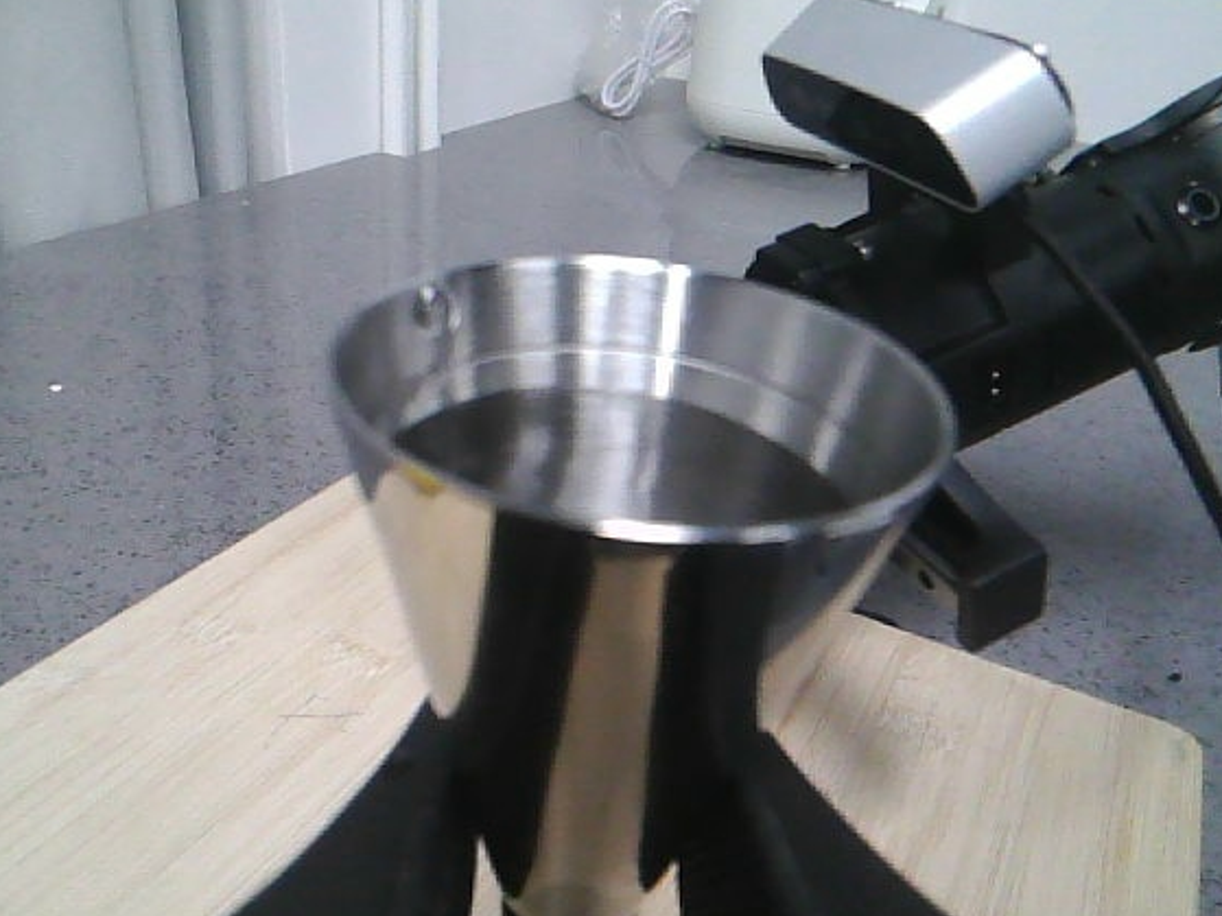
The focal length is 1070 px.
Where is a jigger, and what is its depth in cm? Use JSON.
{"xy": [637, 471], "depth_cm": 9.7}
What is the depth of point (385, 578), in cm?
33.6
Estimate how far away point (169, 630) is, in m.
0.305
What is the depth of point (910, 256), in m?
0.262
